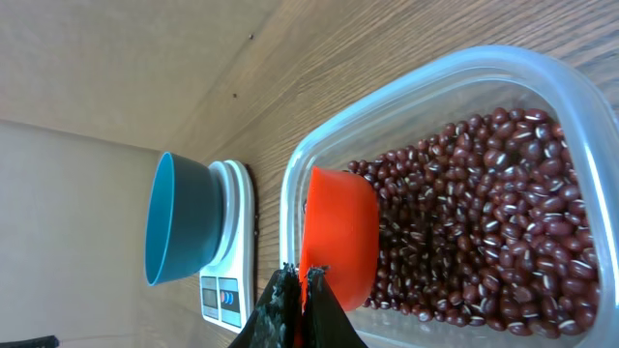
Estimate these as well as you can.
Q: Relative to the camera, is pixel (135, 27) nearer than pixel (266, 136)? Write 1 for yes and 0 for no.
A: 0
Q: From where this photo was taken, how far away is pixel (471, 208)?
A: Roughly 6.0 inches
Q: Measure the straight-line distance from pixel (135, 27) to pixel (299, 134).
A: Roughly 14.4 inches
